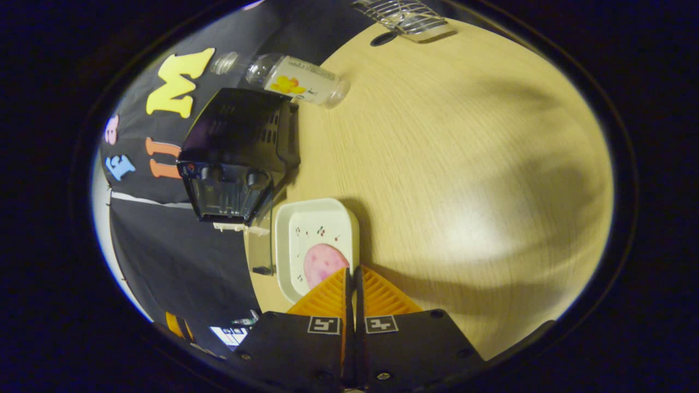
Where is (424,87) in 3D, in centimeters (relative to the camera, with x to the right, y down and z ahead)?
(6.9, -11.9, 11.4)

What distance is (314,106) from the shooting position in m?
0.265

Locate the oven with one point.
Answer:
(235, 158)

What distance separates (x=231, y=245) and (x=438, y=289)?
3.508 ft

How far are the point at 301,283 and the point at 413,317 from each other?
0.577ft

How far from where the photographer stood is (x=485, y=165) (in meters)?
0.086

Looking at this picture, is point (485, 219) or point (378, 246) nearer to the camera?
point (485, 219)

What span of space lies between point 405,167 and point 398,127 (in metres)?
0.043

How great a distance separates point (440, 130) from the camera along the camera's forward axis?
0.109 metres

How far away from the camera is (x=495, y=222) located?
78mm

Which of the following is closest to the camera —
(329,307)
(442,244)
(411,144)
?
(329,307)

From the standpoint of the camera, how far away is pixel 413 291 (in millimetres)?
111

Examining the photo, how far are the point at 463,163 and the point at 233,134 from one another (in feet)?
0.935

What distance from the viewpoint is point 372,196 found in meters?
0.158

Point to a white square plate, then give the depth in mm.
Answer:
[314,234], 193 mm

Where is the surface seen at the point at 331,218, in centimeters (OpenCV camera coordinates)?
(-1.8, 1.9, 17.7)

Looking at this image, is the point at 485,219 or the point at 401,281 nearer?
the point at 485,219

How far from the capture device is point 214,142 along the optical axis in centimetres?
17.6

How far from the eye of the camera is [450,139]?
0.104 meters
